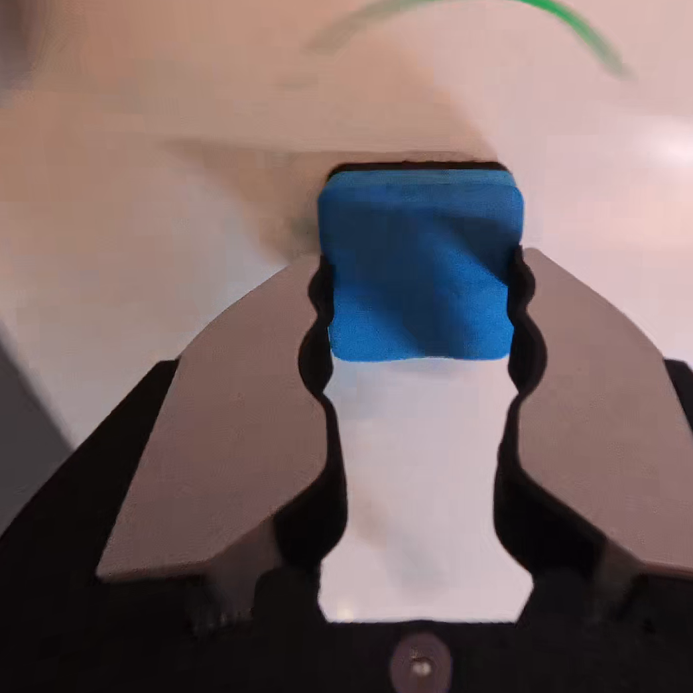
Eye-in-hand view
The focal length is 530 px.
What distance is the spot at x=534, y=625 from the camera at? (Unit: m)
0.056 metres

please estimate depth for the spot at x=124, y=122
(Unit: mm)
145 millimetres

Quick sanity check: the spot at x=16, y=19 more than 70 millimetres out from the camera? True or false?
true

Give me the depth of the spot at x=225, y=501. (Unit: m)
0.074 metres

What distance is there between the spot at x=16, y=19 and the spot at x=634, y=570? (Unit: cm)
17.1 centimetres

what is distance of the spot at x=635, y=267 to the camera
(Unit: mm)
147 millimetres

